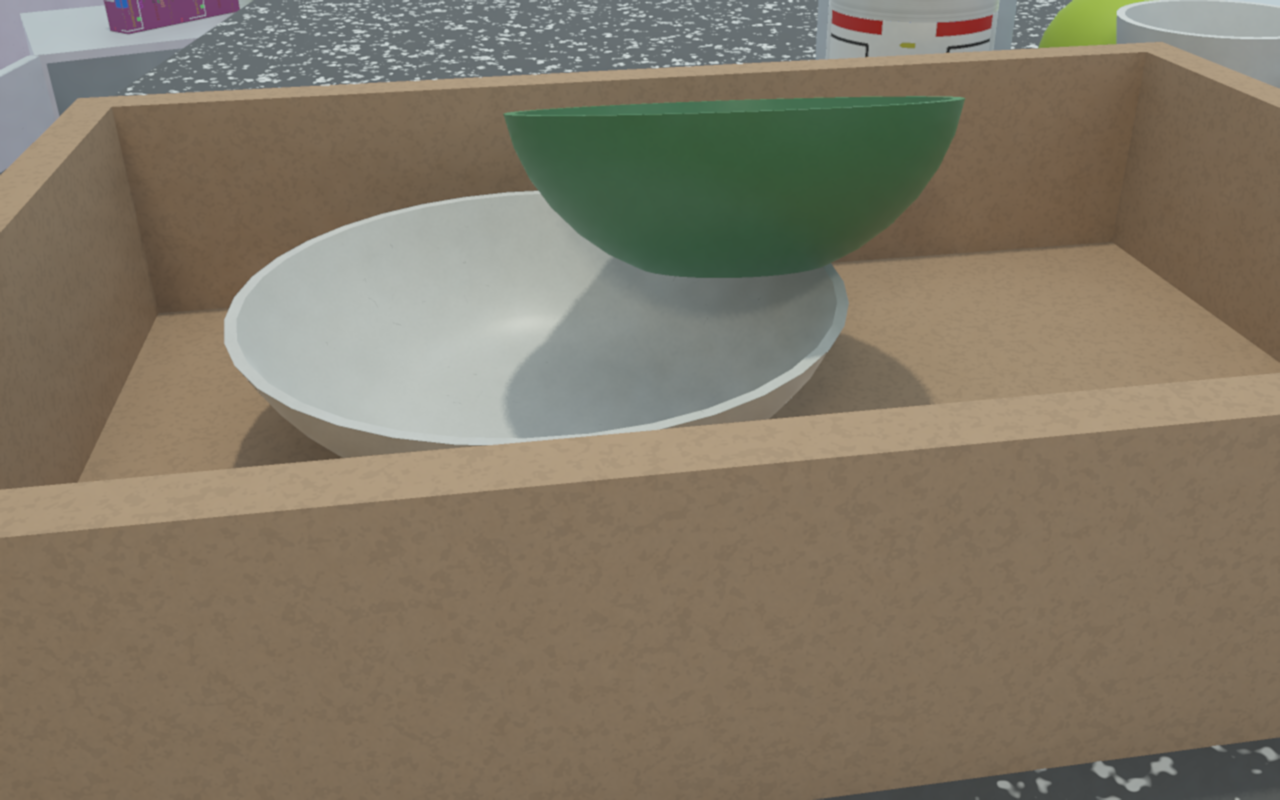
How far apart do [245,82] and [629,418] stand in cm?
48.6

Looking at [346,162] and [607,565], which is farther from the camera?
[346,162]

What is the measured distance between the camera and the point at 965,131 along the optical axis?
429 mm

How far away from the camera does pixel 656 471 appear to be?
0.605 feet

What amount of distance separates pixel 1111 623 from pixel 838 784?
0.189ft

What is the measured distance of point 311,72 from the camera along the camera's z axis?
0.73 m

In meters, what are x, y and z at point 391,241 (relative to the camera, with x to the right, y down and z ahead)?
(-0.078, -0.050, 0.375)

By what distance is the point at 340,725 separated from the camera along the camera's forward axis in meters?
0.20

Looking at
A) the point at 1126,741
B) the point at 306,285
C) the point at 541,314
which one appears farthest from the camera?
the point at 541,314

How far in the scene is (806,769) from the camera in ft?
0.72

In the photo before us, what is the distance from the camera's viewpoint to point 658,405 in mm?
343

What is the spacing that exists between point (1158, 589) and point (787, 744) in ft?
0.23

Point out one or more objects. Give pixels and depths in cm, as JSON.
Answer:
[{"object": "bowl", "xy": [513, 334], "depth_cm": 38.0}]

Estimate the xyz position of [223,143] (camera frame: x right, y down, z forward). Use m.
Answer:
(-0.136, -0.084, 0.391)

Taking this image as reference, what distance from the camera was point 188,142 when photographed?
15.32 inches

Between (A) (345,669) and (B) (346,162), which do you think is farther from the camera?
(B) (346,162)

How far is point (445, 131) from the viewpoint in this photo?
0.40 m

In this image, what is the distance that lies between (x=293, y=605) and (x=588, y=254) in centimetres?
22.4
